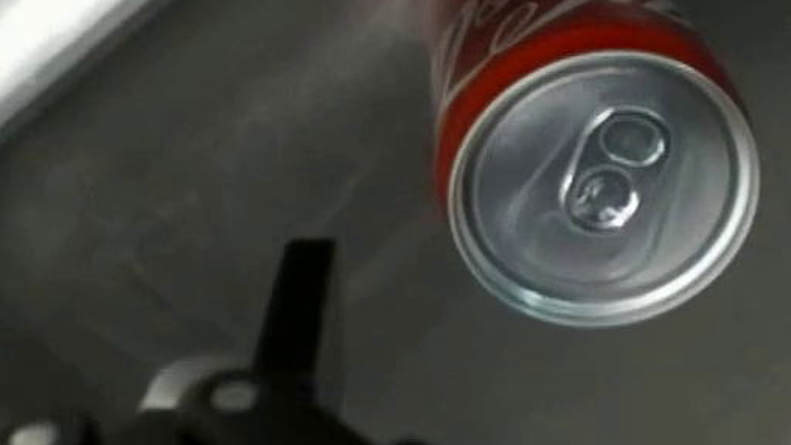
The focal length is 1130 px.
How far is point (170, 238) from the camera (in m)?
0.315
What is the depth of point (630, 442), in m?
0.359
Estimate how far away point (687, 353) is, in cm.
34.4
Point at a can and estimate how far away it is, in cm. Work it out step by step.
Location: (597, 162)
Edges: (435, 152), (715, 59)
Size in pixels = √((715 − 435)² + (152 − 59)²) = 295 px
True size ≈ 5.0 cm
Depth = focal length × true size / size in pixels = 1130 × 5.0 / 295 = 19.2 cm
